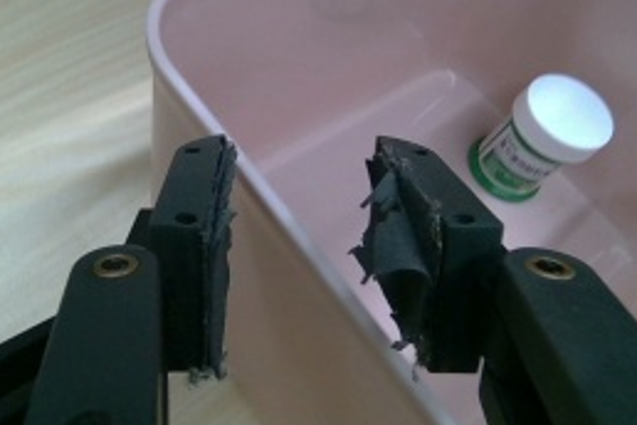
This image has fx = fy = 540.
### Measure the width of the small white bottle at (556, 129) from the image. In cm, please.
I'd say 3.2 cm.

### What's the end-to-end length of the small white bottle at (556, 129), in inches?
Estimated 2.5 in.

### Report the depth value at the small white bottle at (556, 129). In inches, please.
Its depth is about 8.9 in.

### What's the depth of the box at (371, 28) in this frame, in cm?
The camera is 22.1 cm from the box at (371, 28).

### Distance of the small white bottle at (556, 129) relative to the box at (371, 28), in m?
0.090 m or so.

